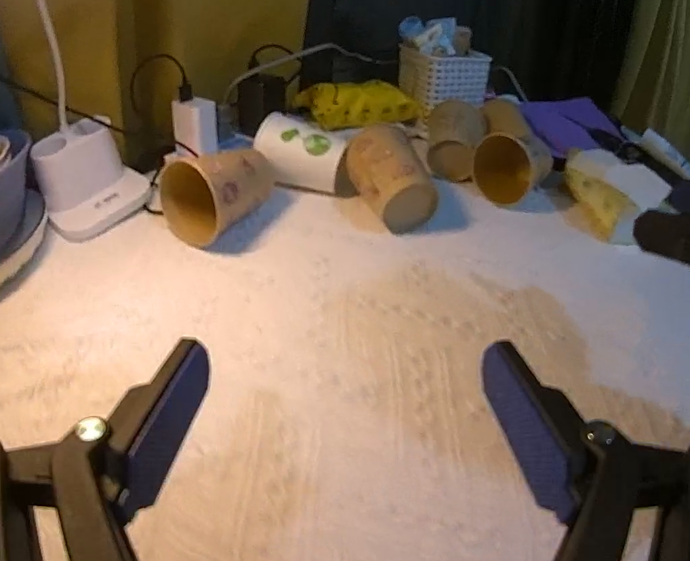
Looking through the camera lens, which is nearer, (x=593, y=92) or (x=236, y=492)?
(x=236, y=492)

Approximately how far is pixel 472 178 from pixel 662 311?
0.25m

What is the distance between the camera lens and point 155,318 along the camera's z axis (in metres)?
0.26

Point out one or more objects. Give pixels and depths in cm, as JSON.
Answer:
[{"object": "brown cup", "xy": [394, 187], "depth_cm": 32.0}]

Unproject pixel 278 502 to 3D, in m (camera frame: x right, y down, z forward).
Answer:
(-0.031, 0.107, 0.177)

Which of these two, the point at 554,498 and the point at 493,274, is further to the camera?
the point at 493,274

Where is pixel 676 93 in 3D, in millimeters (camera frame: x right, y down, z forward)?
(884, -461, 747)

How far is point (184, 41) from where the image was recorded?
0.34m

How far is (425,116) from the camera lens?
494 millimetres

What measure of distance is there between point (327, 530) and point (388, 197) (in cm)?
24.3

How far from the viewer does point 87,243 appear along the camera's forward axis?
309 mm

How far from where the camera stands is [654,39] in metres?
0.70

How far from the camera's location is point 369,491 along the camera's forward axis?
0.18 metres

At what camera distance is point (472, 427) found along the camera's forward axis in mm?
215

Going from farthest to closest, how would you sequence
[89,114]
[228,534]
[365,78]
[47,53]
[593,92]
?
1. [593,92]
2. [365,78]
3. [89,114]
4. [47,53]
5. [228,534]

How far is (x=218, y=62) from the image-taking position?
38.5 cm

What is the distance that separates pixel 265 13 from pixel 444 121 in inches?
9.14

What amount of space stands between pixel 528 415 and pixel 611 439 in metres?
0.02
